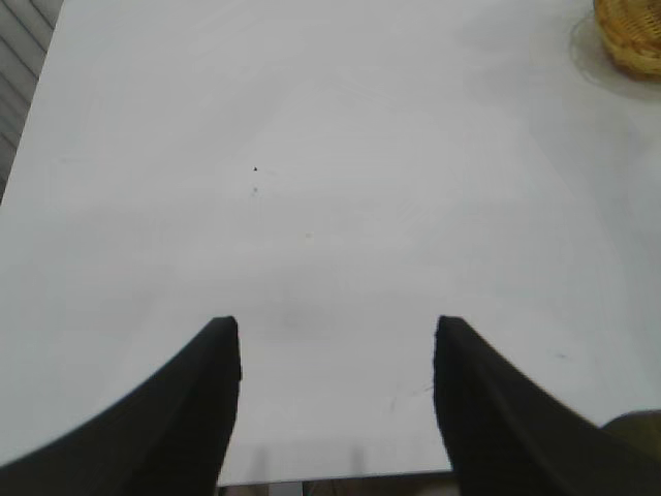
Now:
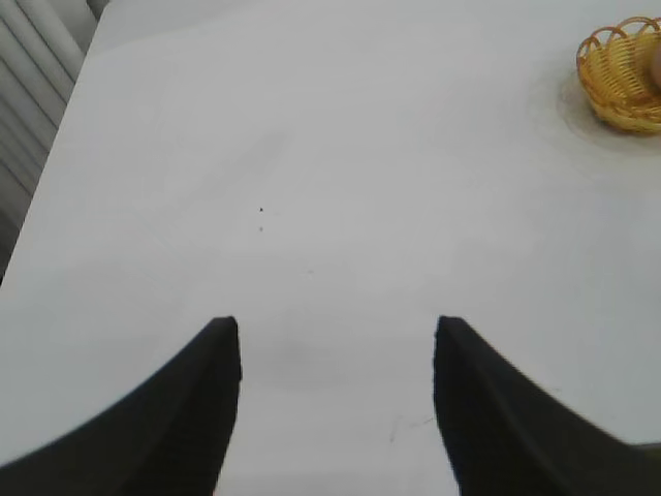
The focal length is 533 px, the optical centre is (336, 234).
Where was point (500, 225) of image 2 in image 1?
[508, 180]
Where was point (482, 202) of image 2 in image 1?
[490, 154]
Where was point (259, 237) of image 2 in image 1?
[256, 192]
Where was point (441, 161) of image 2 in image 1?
[447, 111]
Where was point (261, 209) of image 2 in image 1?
[258, 162]
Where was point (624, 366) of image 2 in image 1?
[631, 326]
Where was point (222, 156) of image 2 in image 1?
[215, 105]
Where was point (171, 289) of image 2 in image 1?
[166, 247]
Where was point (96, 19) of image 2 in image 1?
out of view
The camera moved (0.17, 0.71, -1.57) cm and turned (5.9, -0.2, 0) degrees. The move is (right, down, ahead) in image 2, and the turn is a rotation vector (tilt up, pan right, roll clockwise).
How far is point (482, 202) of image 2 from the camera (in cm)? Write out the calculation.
Same point in image 1: (490, 154)
Lens distortion: small
Without the rotation = (490, 154) rotated by (-5.9, 0.2, 0) degrees = (490, 209)
Parallax in x = 490 − 482 = 8 px, too small to triangulate
Estimated depth ≈ 41.1 cm
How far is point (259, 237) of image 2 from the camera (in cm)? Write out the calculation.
Same point in image 1: (256, 192)
Lens distortion: small
Without the rotation = (256, 192) rotated by (-5.9, 0.2, 0) degrees = (258, 247)
Parallax in y = 247 − 237 = 10 px
Pixels from centre = 247 − 234 = 13 px
Depth = (focal length × move down − pixels from centre × move ahead) ÷ parallax = (533 × 0.71 − 13 × (-1.57)) ÷ 10 = (378.43 − (-20.41)) ÷ 10 = 398.84 ÷ 10 = 39.9 cm
